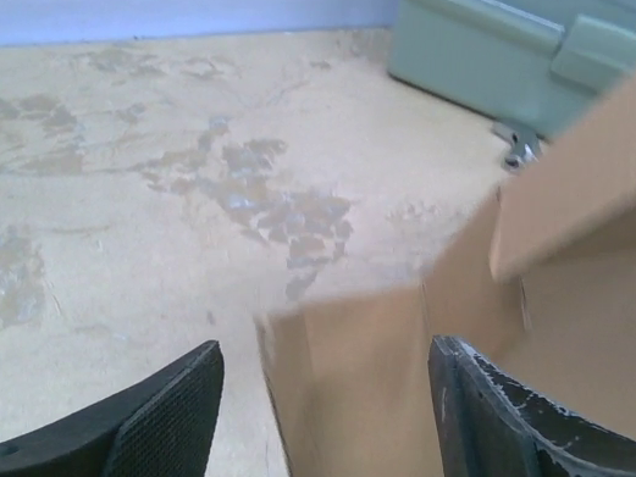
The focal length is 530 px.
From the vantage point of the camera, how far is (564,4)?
18.48 inches

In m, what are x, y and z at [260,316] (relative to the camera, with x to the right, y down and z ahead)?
(-0.037, 0.051, 0.346)

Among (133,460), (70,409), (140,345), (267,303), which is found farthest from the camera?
(267,303)

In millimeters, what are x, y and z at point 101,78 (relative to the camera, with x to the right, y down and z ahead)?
(-191, -142, 488)

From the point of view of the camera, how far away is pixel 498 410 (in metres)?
0.091

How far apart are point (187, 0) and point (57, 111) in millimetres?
209

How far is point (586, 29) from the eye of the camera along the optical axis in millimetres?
459

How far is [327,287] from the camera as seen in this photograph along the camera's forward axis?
1.222ft

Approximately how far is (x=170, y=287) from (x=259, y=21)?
394 mm

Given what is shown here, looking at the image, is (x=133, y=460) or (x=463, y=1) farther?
(x=463, y=1)

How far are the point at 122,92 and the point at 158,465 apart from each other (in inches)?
17.50

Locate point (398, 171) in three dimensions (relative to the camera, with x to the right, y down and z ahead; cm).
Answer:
(7.5, -6.1, 47.9)

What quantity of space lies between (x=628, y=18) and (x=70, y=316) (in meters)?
0.511

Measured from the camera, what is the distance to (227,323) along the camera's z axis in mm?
338

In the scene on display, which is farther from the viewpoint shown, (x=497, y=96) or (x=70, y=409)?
(x=497, y=96)

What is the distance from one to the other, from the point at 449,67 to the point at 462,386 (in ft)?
1.628

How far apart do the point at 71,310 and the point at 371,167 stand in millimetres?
269

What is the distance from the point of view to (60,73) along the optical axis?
481 mm

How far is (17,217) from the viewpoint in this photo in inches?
14.41

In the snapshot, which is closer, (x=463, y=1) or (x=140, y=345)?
(x=140, y=345)

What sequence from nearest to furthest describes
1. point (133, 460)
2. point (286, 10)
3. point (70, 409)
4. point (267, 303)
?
1. point (133, 460)
2. point (70, 409)
3. point (267, 303)
4. point (286, 10)

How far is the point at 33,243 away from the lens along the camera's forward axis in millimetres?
354

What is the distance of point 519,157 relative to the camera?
508 millimetres
